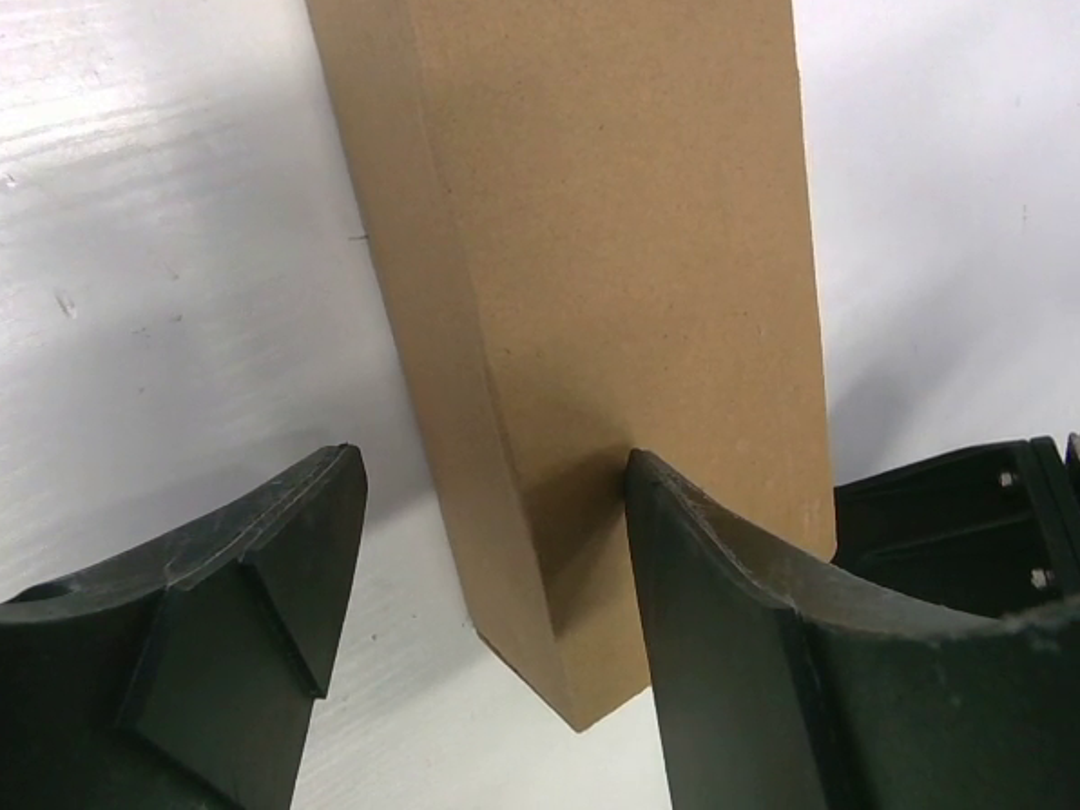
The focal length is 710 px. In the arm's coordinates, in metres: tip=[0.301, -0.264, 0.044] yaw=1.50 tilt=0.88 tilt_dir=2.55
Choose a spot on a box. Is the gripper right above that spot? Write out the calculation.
Box: pixel (568, 113)
Spot straight below the gripper: (484, 451)
Offset right in the image ≈ 0.006 m
Offset up in the image ≈ 0.066 m
Image right, in the arm's axes = (cos(yaw), sin(yaw)) = (cos(1.50), sin(1.50)) = (0.071, 0.997)
Image up, in the arm's axes = (-sin(yaw), cos(yaw)) = (-0.997, 0.071)
Move = offset right * image right + offset up * image up = 0.006 * (0.071, 0.997) + 0.066 * (-0.997, 0.071) = (-0.065, 0.011) m
Target = tip + move = (0.301, -0.264) + (-0.065, 0.011) = (0.236, -0.253) m
Length of the move = sqrt((-0.065)^2 + 0.011^2) = 0.066 m
Lined up (within 0.02 m)? 0.066 >= 0.02, so no
